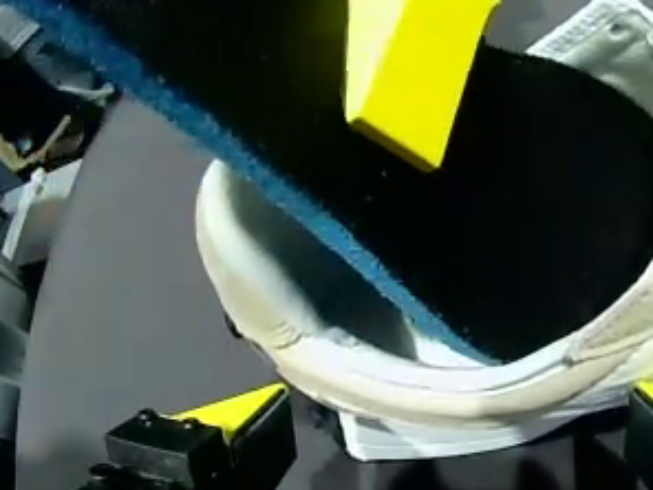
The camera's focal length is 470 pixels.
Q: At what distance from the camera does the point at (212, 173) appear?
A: 103 mm
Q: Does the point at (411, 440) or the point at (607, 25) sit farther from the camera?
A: The point at (411, 440)
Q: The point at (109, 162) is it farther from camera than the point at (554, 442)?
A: Yes
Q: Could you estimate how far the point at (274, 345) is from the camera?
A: 109 mm
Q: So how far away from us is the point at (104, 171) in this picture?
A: 353 mm
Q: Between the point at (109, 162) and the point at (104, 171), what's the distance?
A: 9 mm
